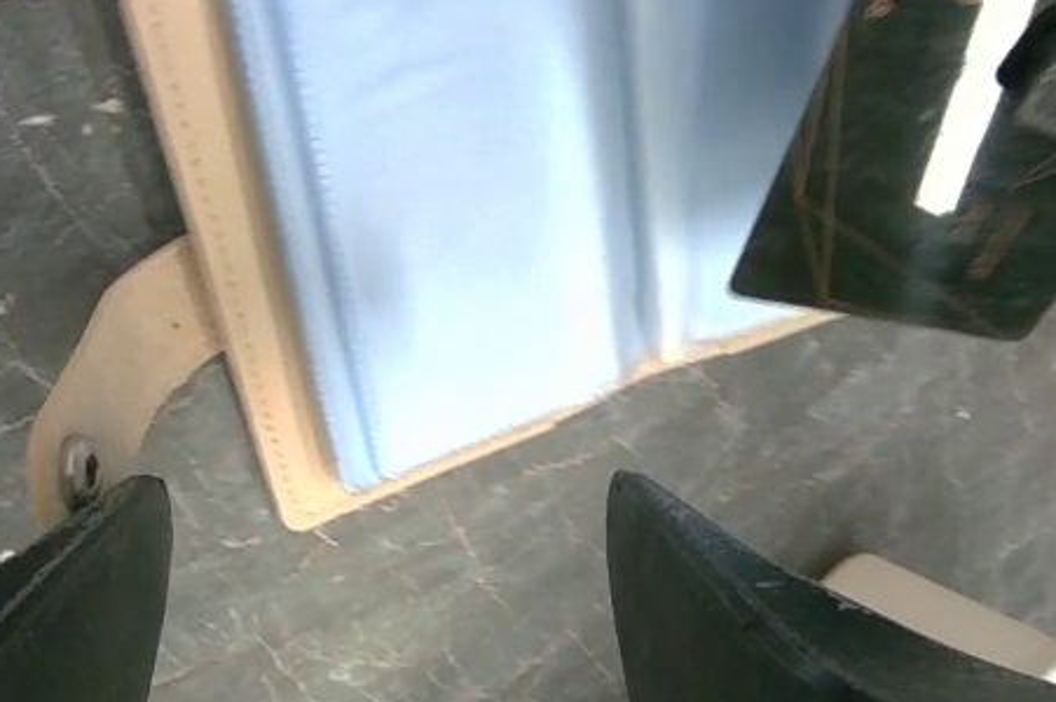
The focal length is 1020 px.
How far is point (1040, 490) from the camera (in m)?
0.311
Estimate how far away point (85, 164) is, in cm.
15.3
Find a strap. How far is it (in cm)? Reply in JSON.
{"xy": [136, 356], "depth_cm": 16.6}
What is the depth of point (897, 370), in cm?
25.8
